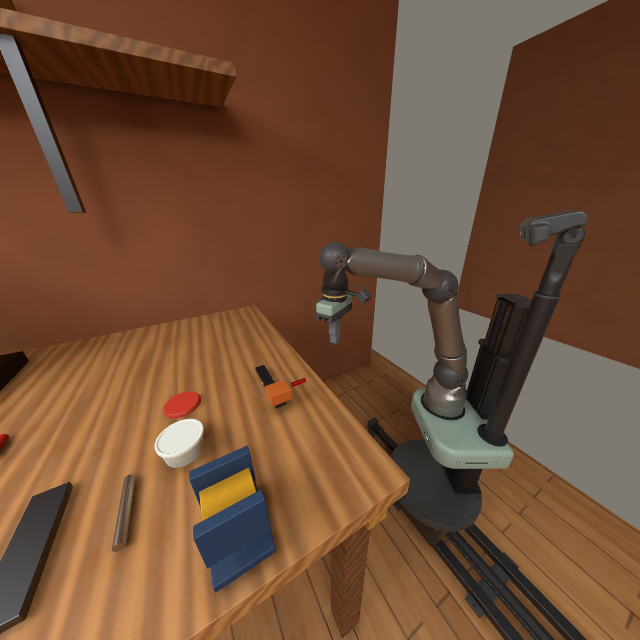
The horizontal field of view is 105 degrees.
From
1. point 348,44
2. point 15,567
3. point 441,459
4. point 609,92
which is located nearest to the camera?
point 15,567

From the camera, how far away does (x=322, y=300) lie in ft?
2.023

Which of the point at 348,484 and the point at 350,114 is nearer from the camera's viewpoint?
the point at 348,484

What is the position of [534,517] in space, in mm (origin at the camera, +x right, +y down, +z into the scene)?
(1086, 1000, 1222)

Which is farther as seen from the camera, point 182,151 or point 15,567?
point 182,151

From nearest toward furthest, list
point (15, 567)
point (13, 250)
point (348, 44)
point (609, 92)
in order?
point (15, 567)
point (13, 250)
point (348, 44)
point (609, 92)

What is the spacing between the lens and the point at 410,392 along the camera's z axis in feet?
6.767

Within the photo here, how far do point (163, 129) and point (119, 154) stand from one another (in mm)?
225

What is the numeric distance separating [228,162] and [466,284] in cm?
347.7

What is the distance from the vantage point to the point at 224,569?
383mm

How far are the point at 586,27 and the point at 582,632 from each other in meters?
4.142

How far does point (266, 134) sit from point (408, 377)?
2121 mm

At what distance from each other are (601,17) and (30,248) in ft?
14.355

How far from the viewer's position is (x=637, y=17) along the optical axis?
1.893 m

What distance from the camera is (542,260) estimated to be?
8.932 ft

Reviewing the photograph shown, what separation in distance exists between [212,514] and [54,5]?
169.9cm

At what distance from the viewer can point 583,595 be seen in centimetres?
97.6

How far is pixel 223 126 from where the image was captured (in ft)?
3.982

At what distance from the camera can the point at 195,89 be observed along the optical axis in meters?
0.991

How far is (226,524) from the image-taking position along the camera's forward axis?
0.345 meters

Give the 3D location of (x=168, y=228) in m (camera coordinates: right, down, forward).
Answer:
(-0.786, -0.475, 1.252)

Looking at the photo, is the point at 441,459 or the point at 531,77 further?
the point at 531,77

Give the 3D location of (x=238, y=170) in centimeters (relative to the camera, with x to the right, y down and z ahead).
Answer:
(-44.3, -81.3, 131.2)
